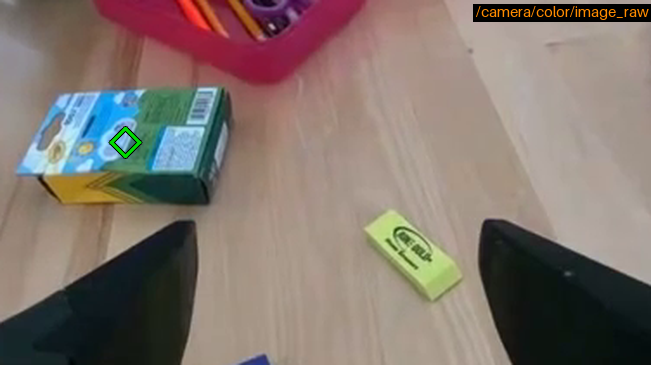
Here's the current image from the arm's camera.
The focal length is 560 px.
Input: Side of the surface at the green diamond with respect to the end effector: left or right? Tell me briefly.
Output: Looks like left.
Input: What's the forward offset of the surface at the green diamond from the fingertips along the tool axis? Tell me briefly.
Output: About 8.4 inches, forward only.
